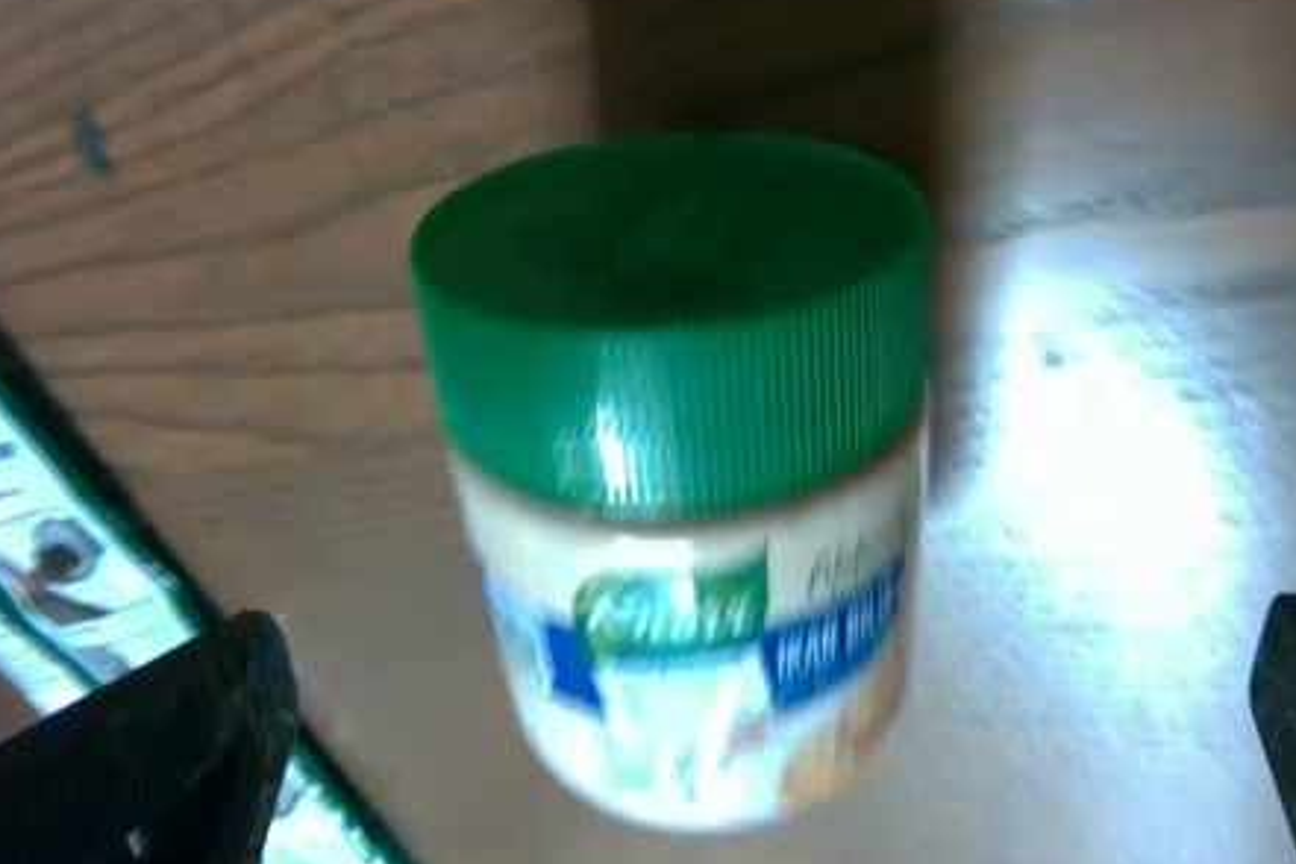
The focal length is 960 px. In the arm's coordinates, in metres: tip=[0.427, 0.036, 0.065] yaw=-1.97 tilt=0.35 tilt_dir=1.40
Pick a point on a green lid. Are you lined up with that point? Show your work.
Green lid: at (668, 280)
Where the gripper would land: (809, 567)
Error right in the picture ≈ -0.020 m
Error up in the picture ≈ 0.031 m
Picture right, in the arm's axes = (cos(yaw), sin(yaw)) = (cos(-1.97), sin(-1.97)) = (-0.389, -0.921)
Picture up, in the arm's axes = (-sin(yaw), cos(yaw)) = (0.921, -0.389)
Move = error right * picture right + error up * picture up = -0.020 * (-0.389, -0.921) + 0.031 * (0.921, -0.389) = (0.036, 0.006) m
Goal = tip + move = (0.427, 0.036) + (0.036, 0.006) = (0.463, 0.042) m
Distance to move = sqrt(0.036^2 + 0.006^2) = 0.036 m
Lined up (within 0.02 m)? 0.036 >= 0.02, so no
